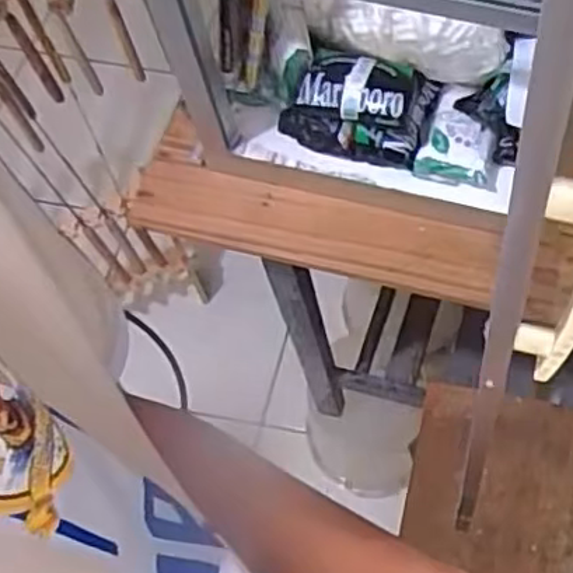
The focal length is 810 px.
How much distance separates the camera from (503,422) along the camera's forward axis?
0.77m

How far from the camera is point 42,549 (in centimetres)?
30.5

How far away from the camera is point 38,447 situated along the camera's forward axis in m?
0.31

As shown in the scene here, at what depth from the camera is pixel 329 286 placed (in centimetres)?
142.0

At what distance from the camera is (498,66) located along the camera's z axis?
2.451 feet

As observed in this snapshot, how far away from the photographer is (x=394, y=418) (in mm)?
1293

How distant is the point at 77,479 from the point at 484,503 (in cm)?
50.7

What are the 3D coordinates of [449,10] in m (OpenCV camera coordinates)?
(0.120, -0.203, 0.585)

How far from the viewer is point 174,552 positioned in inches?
15.20

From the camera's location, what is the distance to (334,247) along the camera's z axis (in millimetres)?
788

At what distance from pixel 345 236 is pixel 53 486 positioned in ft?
1.70

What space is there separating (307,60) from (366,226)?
6.47 inches

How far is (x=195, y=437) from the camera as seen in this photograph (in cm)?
50.6

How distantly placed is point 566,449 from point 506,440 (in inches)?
2.28

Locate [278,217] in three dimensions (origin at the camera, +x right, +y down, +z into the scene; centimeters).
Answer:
(-0.5, -6.7, 81.0)

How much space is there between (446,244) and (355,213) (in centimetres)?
9.7

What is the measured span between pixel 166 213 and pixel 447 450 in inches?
14.01

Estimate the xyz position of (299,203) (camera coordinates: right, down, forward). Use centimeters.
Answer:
(1.6, -8.2, 81.8)
